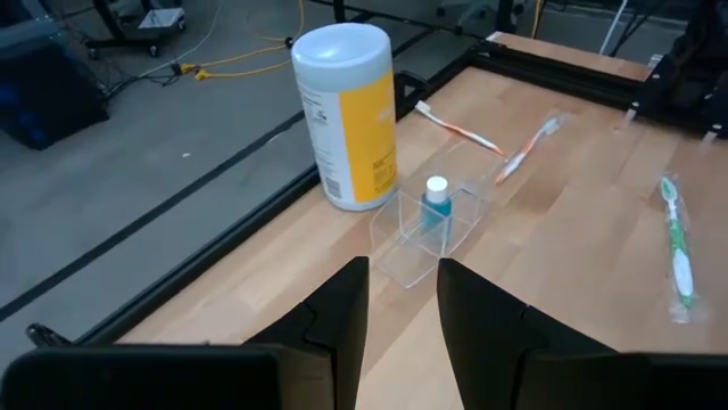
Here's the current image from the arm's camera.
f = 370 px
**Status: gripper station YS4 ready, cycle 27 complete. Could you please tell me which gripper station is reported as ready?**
Station YS4

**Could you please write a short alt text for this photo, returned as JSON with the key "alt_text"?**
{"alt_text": "A black gripper above a wooden tabletop with toothbrushes, a clear plastic container, a small bottle and a white and yellow canister."}

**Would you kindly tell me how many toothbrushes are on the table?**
There are three toothbrushes on the table.

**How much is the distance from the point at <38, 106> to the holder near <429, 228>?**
274.3 cm

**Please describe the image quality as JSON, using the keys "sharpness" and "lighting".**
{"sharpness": "slightly soft", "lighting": "table well lit, floor area dimmer"}

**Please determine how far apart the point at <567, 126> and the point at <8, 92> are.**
279.1 cm

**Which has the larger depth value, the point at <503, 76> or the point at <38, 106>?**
The point at <38, 106>

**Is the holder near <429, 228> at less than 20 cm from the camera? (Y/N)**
N

